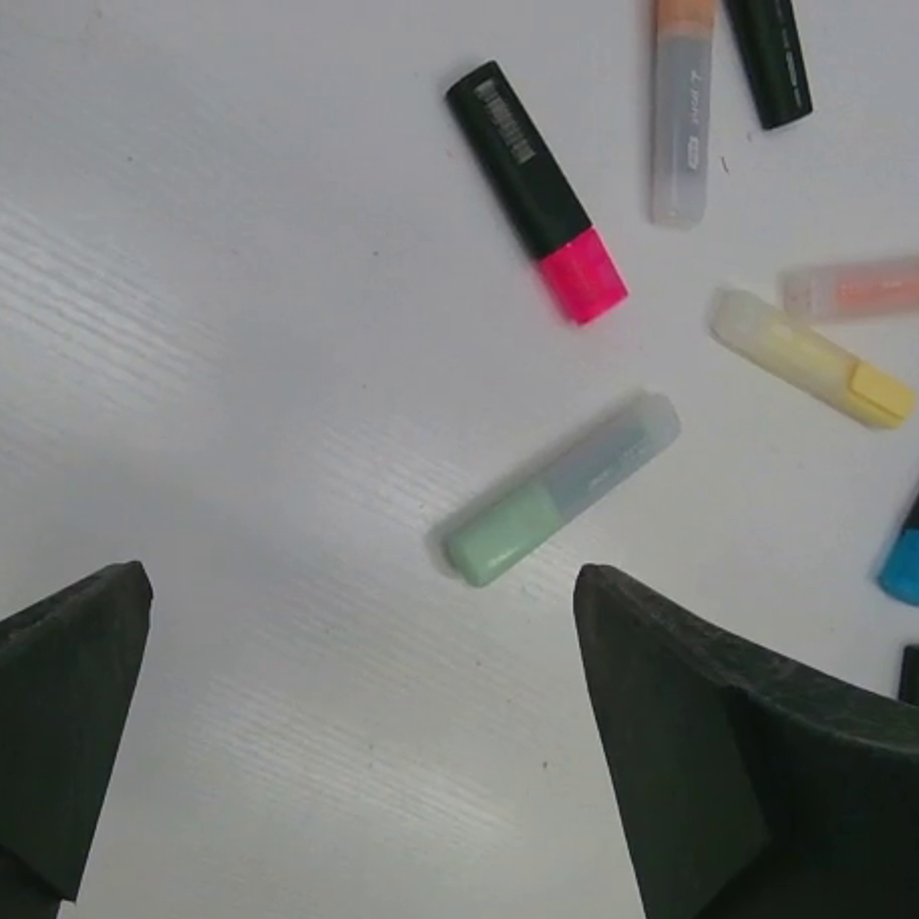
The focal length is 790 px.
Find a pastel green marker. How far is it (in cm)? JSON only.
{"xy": [535, 511], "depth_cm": 32.6}
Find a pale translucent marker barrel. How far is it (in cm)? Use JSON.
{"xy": [682, 41], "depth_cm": 31.5}
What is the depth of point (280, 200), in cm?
28.1
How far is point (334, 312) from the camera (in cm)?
29.2
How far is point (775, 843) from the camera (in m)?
0.075
